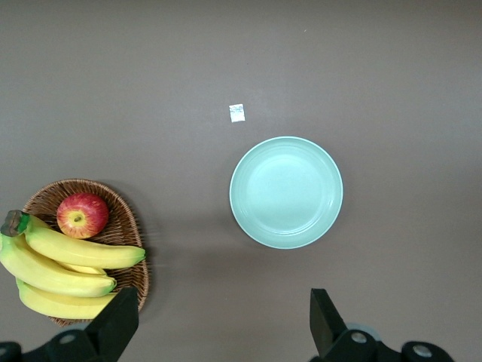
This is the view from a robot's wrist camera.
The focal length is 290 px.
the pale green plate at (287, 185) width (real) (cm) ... 19.7
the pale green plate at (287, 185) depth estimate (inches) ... 20.6
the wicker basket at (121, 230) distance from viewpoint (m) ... 0.517
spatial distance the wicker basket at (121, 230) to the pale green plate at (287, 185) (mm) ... 306
